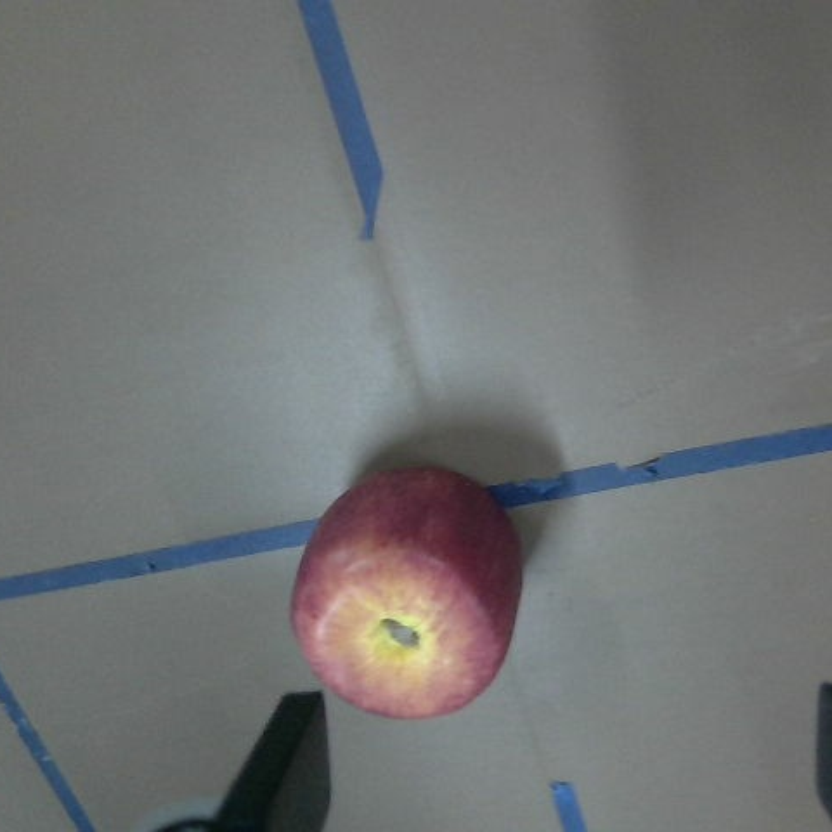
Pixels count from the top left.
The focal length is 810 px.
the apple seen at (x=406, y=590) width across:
0.067 meters.
